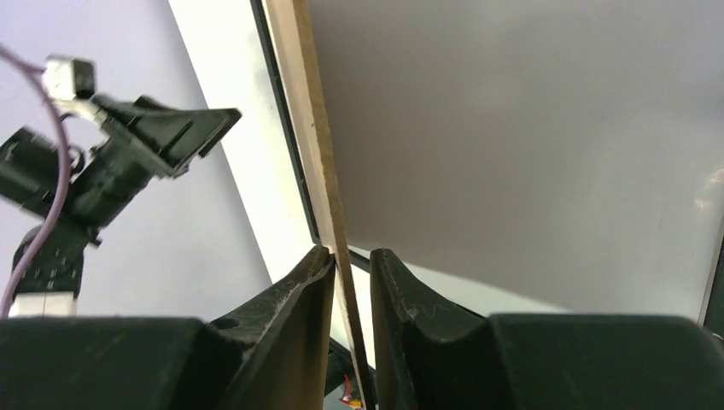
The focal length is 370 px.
[request] Please tell me the depth of the surface at (x=651, y=163) as seen from the camera. Give it in centimeters.
[reply] 19.0 cm
[request] camera to the surface at (x=414, y=314) distance pls
Give it in centimeters.
[reply] 7.8 cm
[request] Taking 77 cm as the threshold, is the surface at (x=376, y=167) beyond it from the camera? (Y/N)
[reply] N
[request] I'd like the distance from the camera to the surface at (x=578, y=246). Give it in centimeters.
[reply] 23.7 cm
[request] Need depth of the surface at (x=469, y=64) from the camera. Give it in centimeters.
[reply] 24.7 cm
